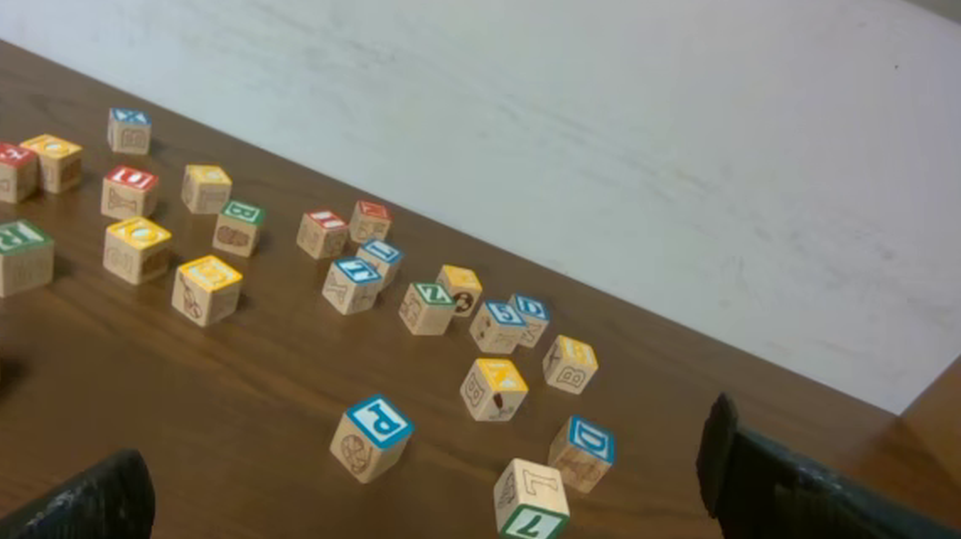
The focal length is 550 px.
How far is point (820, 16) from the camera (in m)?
0.478
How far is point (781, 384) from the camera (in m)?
0.596
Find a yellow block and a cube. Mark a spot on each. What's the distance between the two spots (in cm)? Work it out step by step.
Yellow block: pixel (209, 272), depth ≈ 34.8 cm
Cube: pixel (10, 255), depth ≈ 29.9 cm
Offset across the image ≈ 9.3 cm
Depth offset = 34.8 − 29.9 = 4.9 cm
Straight-line distance = √(offset across the image² + depth offset²) = √(9.3² + 4.9²) = 10.5 cm
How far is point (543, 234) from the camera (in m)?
0.612
